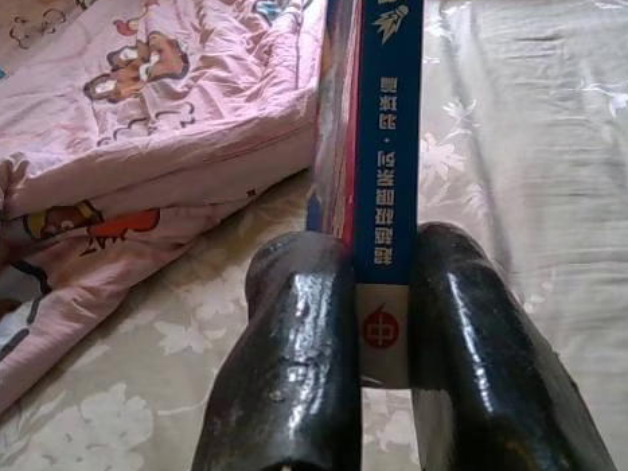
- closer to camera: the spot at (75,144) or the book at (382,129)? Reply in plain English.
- The book at (382,129) sits closer.
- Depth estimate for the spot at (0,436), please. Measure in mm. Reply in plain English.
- I'd estimate 468 mm.
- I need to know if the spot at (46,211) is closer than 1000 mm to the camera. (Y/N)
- Y
